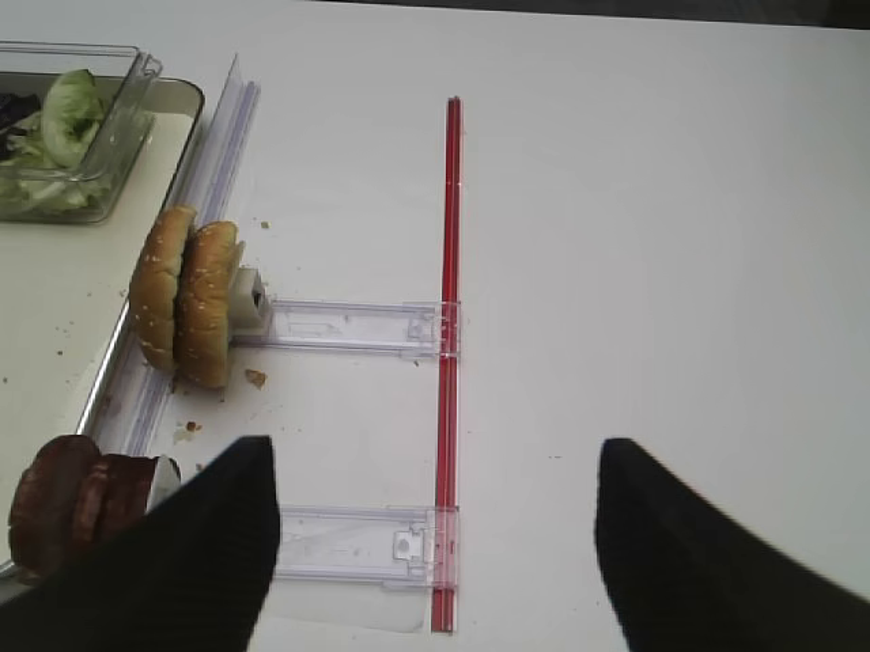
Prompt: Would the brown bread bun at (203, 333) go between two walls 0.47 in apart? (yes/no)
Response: No

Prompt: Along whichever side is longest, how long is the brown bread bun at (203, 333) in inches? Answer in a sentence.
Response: The actual length of the brown bread bun at (203, 333) is close to 3.3 in.

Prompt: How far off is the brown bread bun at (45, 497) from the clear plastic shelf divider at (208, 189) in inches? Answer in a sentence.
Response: The distance separating the clear plastic shelf divider at (208, 189) and the brown bread bun at (45, 497) is roughly 10.3 in.

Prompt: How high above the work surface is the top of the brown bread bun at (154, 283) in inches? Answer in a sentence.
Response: The top of the brown bread bun at (154, 283) is 3.6 in above the work surface.

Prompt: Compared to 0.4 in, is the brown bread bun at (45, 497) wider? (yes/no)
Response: Yes

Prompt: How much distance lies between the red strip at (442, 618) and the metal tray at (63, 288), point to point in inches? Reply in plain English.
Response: Straight-line distance, the red strip at (442, 618) to the metal tray at (63, 288): 11.7 in.

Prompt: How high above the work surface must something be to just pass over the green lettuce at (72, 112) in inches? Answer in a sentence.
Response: The top of the green lettuce at (72, 112) is 1.8 in above the work surface.

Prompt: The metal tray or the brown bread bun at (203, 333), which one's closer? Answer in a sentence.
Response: Between the brown bread bun at (203, 333) and the metal tray, the one more in the foreground is the brown bread bun.

